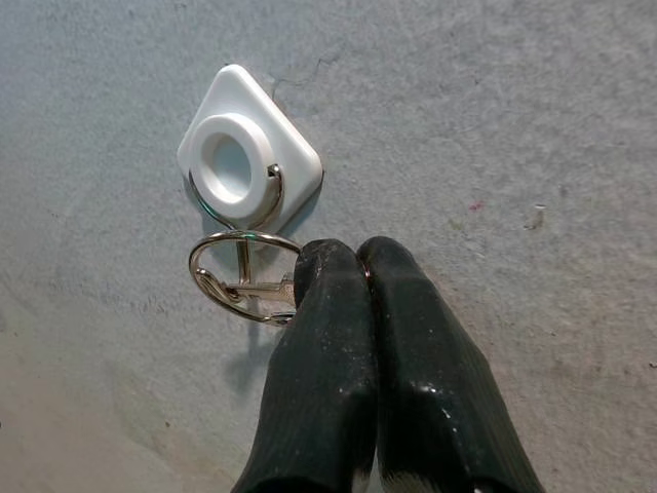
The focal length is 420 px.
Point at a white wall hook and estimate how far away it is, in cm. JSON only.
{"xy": [248, 158], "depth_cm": 11.4}
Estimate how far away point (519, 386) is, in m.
0.102
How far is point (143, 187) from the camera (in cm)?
15.6
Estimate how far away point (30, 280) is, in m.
0.240
